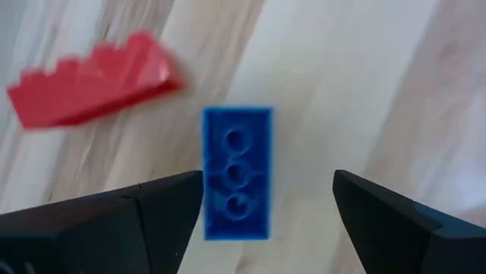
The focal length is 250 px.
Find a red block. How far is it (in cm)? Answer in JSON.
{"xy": [95, 86], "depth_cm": 10.9}
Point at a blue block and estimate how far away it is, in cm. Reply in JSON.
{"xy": [241, 174], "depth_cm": 11.5}
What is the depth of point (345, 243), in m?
0.158
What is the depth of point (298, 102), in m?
0.146
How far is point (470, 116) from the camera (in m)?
0.154
